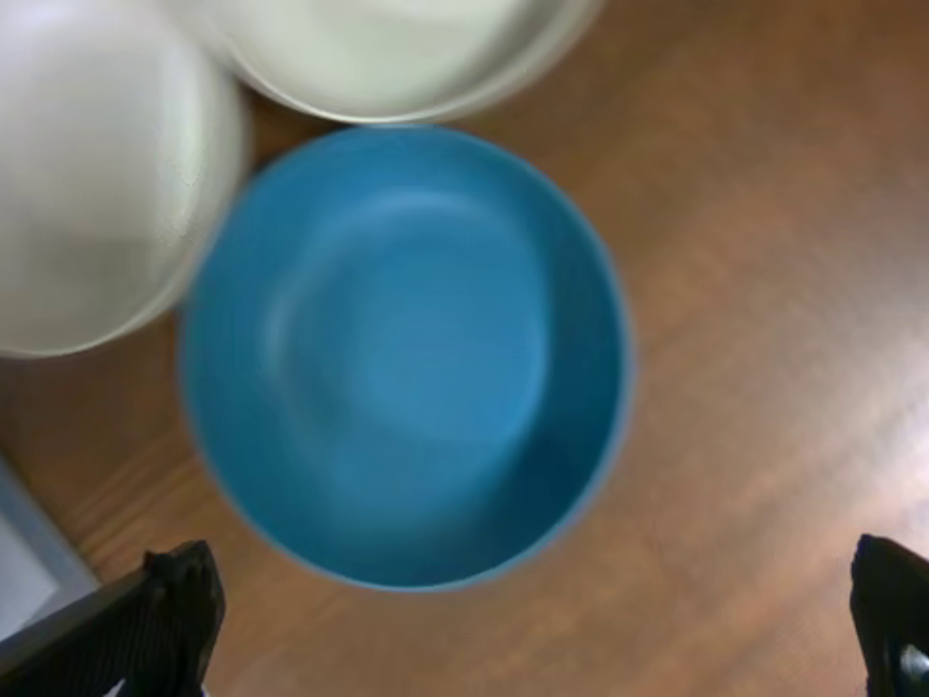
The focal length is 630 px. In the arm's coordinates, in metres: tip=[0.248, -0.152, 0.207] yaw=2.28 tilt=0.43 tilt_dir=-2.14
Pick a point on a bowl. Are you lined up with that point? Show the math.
Bowl: pixel (407, 361)
Where the gripper would land: (579, 414)
Offset right in the image: about -0.088 m
Offset up in the image: about 0.024 m
Image right, in the arm's axes = (cos(yaw), sin(yaw)) = (cos(2.28), sin(2.28)) = (-0.651, 0.759)
Image up, in the arm's axes = (-sin(yaw), cos(yaw)) = (-0.759, -0.651)
Move = offset right * image right + offset up * image up = -0.088 * (-0.651, 0.759) + 0.024 * (-0.759, -0.651) = (0.039, -0.082) m
Goal = tip + move = (0.248, -0.152) + (0.039, -0.082) = (0.287, -0.234) m
Distance to move = sqrt(0.039^2 + (-0.082)^2) = 0.091 m
Lined up (within 0.02 m)? 0.091 >= 0.02, so no
